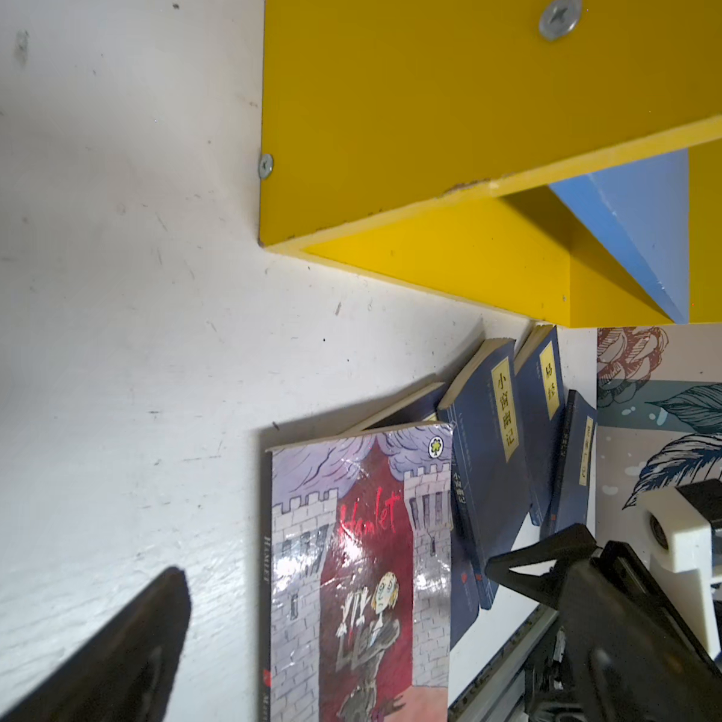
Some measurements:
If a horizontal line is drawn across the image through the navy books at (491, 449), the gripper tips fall below it.
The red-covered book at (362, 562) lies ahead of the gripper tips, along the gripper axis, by 97 millimeters.
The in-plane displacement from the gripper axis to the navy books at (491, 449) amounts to 107 millimeters to the right and 146 millimeters down.
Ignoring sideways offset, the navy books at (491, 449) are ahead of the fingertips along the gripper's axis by 223 millimeters.
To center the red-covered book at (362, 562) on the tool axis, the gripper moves 5 millimeters to the left and 117 millimeters down.
